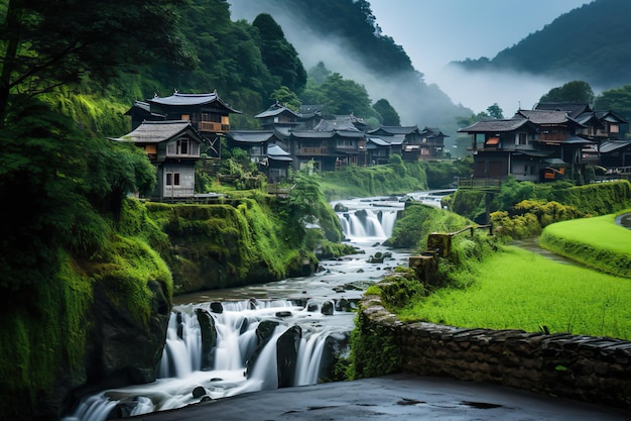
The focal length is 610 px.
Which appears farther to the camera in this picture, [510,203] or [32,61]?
[510,203]

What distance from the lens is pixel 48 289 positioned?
16625 millimetres

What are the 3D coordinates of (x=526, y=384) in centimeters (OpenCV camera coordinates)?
(338, 277, 968)

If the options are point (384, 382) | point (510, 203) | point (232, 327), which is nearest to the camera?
point (384, 382)

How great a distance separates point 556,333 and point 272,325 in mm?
14711

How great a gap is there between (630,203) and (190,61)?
4567cm

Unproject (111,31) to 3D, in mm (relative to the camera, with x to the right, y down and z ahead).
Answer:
(-5772, -5045, 17125)

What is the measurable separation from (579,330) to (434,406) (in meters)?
3.96

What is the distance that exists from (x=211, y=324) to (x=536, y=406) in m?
16.9

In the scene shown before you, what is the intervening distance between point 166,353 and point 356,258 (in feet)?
68.7

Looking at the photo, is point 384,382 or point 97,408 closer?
point 384,382

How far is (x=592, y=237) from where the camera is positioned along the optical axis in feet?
83.0

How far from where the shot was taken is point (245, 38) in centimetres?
7744

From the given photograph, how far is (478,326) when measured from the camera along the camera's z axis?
39.8 ft

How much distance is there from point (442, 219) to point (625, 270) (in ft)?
88.6

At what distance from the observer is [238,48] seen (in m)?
75.2

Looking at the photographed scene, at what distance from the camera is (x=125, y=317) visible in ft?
63.2

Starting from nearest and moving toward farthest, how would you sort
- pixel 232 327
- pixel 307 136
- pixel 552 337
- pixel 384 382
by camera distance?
pixel 552 337 → pixel 384 382 → pixel 232 327 → pixel 307 136

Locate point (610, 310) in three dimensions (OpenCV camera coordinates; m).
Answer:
(6.41, 2.17, 13.16)

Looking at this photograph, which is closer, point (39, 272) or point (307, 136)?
point (39, 272)

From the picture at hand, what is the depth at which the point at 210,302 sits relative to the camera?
27.6 meters

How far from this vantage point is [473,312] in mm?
13508

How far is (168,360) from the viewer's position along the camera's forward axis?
22.1 meters
